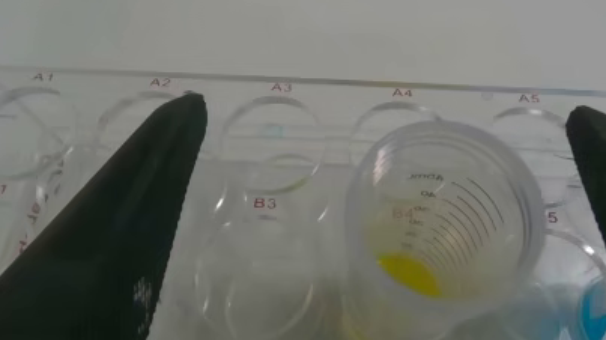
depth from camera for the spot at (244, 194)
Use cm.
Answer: About 19.6 cm.
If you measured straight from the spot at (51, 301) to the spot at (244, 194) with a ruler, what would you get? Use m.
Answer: About 0.124 m apart.
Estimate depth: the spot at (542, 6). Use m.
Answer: 0.243 m, roughly.
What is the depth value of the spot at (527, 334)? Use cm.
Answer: It's roughly 17.4 cm from the lens.
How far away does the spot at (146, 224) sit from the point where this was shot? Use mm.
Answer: I'd estimate 91 mm.
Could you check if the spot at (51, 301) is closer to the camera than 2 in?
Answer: no
